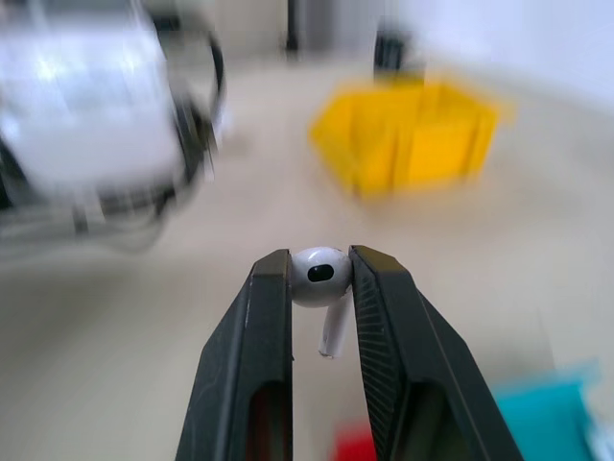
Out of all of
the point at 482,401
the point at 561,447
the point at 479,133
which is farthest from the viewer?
the point at 479,133

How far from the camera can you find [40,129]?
0.110 m

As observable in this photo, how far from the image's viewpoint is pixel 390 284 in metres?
0.074

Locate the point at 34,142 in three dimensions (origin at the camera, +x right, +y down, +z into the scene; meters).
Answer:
(-0.080, -0.026, 0.111)

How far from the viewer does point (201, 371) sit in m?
0.063

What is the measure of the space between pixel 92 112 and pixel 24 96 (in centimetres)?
1.8

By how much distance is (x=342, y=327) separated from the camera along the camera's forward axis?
0.375 ft

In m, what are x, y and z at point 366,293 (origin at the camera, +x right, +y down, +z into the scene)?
(0.014, 0.014, 0.081)

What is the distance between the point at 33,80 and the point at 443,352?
0.420ft

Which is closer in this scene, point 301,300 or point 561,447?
point 301,300

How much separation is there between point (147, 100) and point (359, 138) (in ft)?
1.148

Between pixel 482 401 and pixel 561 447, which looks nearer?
pixel 482 401

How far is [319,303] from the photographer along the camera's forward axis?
10.1 cm

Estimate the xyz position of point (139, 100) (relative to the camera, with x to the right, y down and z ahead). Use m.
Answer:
(-0.051, -0.040, 0.118)

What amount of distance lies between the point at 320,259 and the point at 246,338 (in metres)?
0.036

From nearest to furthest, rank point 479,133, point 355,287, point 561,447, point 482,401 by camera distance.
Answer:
point 482,401 → point 355,287 → point 561,447 → point 479,133

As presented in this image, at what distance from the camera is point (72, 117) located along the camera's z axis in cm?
11.2

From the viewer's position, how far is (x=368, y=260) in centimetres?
8.6

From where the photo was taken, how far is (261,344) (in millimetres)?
62

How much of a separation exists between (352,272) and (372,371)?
0.030 m

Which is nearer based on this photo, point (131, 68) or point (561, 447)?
point (131, 68)

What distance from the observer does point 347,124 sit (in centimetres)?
42.9

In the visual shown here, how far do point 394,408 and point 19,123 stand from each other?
0.407ft
